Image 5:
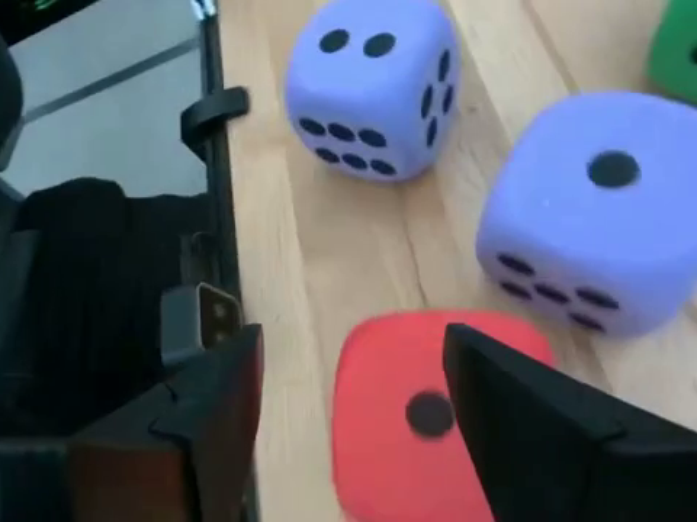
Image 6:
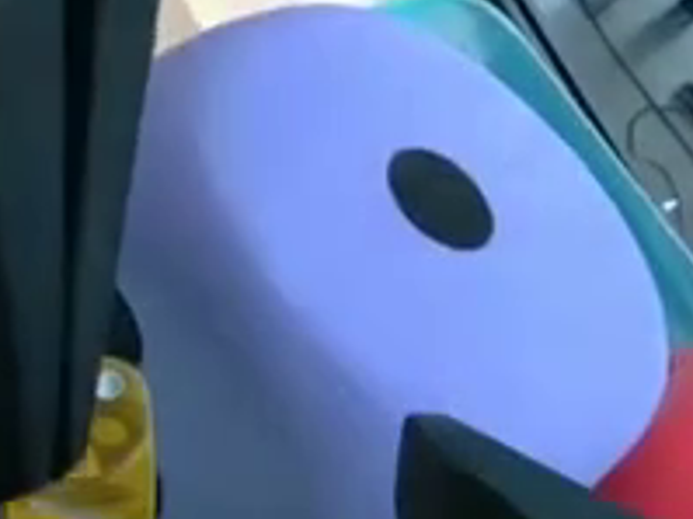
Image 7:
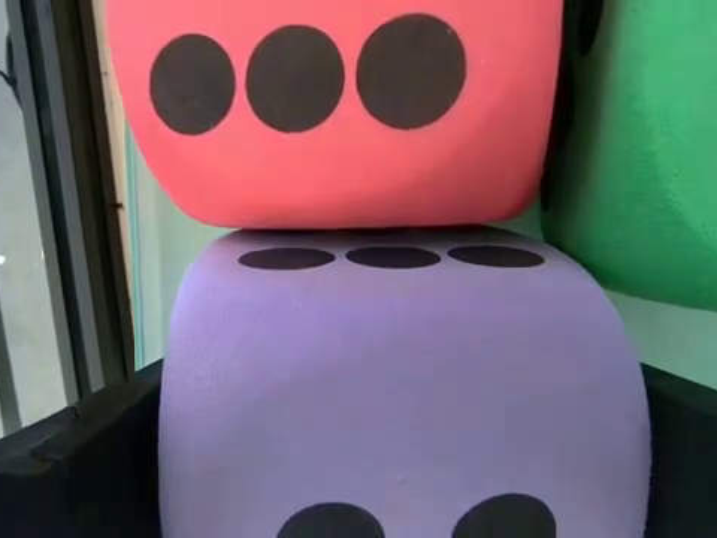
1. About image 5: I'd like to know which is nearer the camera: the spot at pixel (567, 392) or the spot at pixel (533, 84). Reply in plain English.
Closer: the spot at pixel (567, 392)
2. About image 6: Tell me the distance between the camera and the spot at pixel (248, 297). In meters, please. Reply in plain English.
Close to 0.135 m.
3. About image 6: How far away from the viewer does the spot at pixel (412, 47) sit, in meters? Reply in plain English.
It's 0.185 m away.
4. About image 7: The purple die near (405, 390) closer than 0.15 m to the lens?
yes
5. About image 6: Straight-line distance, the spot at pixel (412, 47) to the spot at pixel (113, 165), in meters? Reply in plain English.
Close to 0.095 m.
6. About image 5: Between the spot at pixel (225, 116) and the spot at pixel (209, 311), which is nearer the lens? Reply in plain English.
The spot at pixel (209, 311).
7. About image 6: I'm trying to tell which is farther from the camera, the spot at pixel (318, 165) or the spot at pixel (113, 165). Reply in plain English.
The spot at pixel (318, 165), it's more distant.
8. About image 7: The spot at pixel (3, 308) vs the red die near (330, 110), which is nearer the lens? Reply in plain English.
It's the red die near (330, 110).
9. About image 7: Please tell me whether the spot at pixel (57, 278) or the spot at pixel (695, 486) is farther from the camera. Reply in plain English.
The spot at pixel (57, 278) is the farther one.
